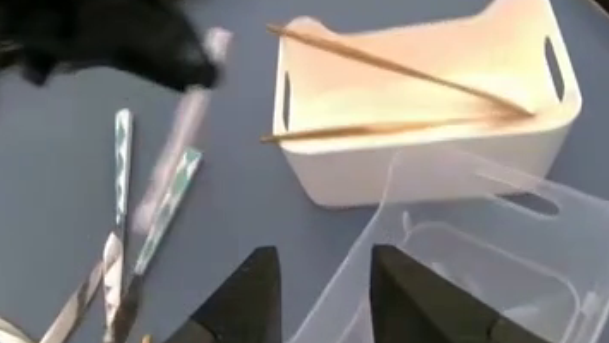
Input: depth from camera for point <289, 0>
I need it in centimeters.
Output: 59.8 cm
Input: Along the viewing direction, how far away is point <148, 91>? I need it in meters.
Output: 0.556 m
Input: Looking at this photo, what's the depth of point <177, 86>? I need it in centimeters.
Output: 29.7 cm
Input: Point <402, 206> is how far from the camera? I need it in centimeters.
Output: 41.6 cm
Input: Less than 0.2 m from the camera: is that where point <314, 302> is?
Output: no
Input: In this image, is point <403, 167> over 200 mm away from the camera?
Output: yes
